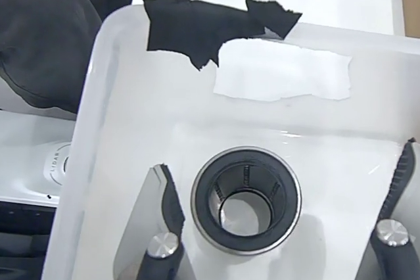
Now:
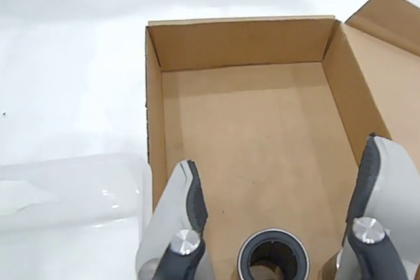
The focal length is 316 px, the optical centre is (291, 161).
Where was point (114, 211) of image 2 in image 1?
[367, 127]
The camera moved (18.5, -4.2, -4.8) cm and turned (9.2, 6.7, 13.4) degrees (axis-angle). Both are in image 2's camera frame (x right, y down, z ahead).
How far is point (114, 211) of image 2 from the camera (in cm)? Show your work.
Same point in image 1: (367, 127)
Lens distortion: small
Corrected for the turn = (367, 127) rotated by (-9.2, -6.7, -13.4) degrees = (325, 166)
Parallax in x = 325 - 114 = 211 px
Pixels from centre = 325 - 291 = 34 px
Depth = (focal length * move right - pixels from centre * move ahead) / parallax = (316 * 18.5 - 34 * (-4.8)) / 211 = (5846 - (-163.2)) / 211 = 6009.2 / 211 = 28.5 cm
